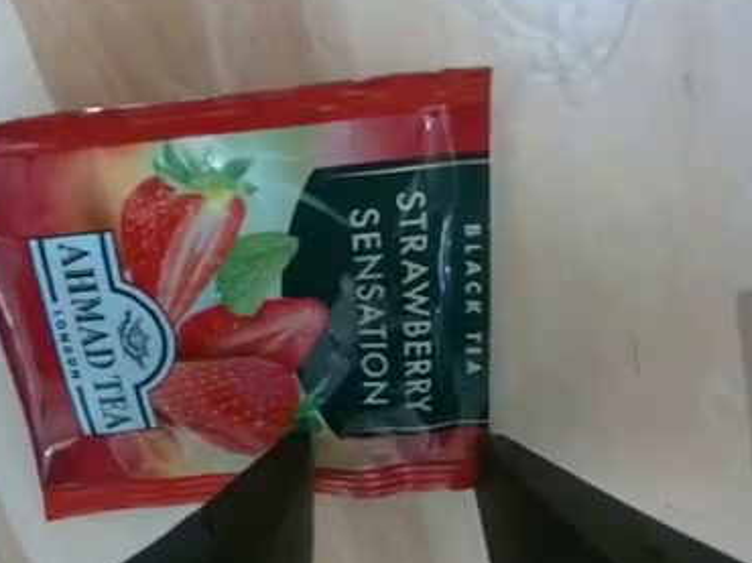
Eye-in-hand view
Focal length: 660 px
claw alignment to the dark label @ column 383, row 328 = 0.004 metres left; 0.029 metres up
fingertip-to-red tea sachet @ column 230, row 305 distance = 0.044 metres
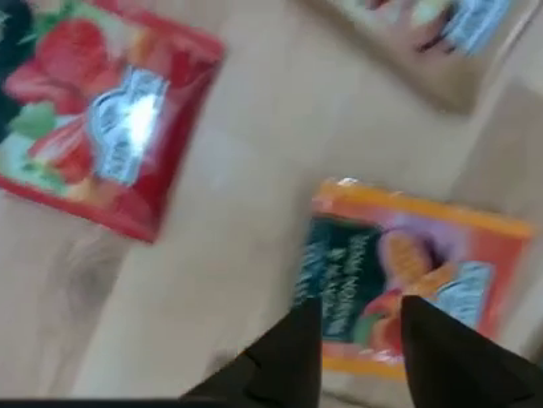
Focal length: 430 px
fingertip-to-orange tea sachet @ column 414, row 282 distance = 0.046 metres
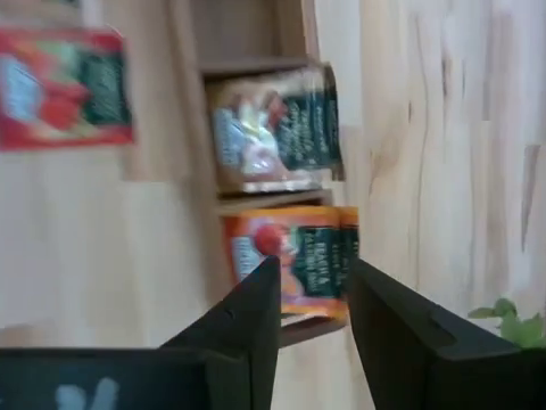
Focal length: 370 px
fingertip-to-red sachet @ column 57, row 91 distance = 0.189 metres
